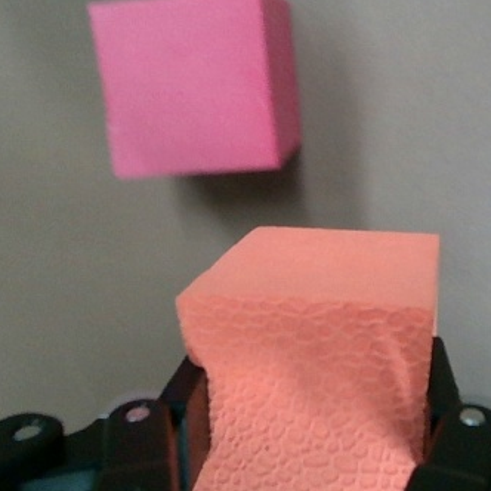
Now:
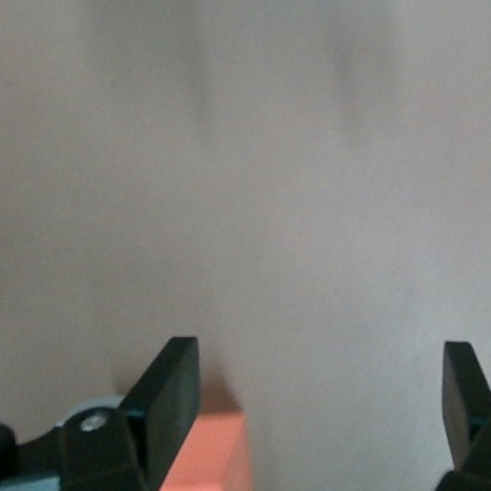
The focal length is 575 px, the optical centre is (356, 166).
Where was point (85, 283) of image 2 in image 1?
[488, 279]
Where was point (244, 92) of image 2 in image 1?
out of view
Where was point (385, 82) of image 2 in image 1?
out of view
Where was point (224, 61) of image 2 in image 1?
out of view
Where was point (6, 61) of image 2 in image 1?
[365, 33]
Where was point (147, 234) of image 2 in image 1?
out of view
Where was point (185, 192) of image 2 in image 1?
out of view
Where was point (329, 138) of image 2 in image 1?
out of view
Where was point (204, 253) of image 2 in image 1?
out of view
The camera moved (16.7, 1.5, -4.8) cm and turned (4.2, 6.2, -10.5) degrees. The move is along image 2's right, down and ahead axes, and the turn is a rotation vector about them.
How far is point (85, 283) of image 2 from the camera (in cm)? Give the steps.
In image 1: (488, 279)
Lens distortion: small
Without the rotation = (488, 279) rotated by (-4.2, -6.2, 10.5) degrees = (399, 338)
Shift in x = 399 - 85 = 314 px
Pixels from centre = 399 - 356 = 43 px
Depth = (focal length × move right - pixels from centre × move ahead) / shift = (575 × 16.7 - 43 × (-4.8)) / 314 = (9602.5 - (-206.4)) / 314 = 9808.9 / 314 = 31.2 cm
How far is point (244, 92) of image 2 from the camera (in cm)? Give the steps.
In image 1: out of view, so can't triangulate
Depth ≈ 29.9 cm
